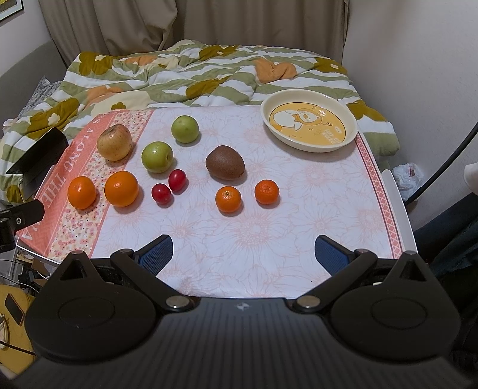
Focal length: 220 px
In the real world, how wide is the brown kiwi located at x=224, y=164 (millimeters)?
Around 53 mm, I'd say.

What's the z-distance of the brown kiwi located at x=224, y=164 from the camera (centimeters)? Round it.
Somewhere near 33 cm.

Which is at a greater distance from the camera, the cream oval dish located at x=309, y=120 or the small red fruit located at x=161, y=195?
The cream oval dish is further away.

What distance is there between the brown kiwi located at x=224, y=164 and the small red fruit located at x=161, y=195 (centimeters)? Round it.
Best guess: 11 cm.

